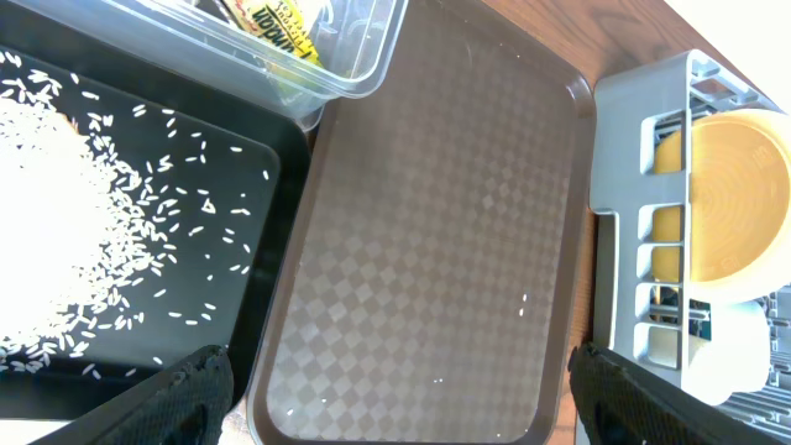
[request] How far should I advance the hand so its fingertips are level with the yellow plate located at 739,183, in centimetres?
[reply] Approx. 26.6 cm.
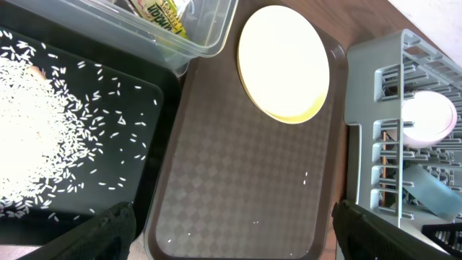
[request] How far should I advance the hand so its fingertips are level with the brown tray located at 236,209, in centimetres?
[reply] Approx. 17.6 cm.
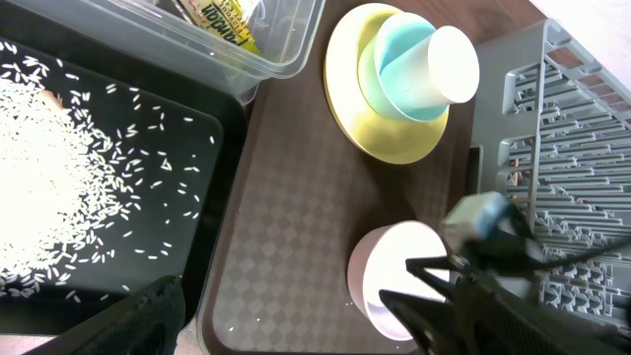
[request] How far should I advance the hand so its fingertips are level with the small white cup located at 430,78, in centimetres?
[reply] Approx. 24.0 cm.
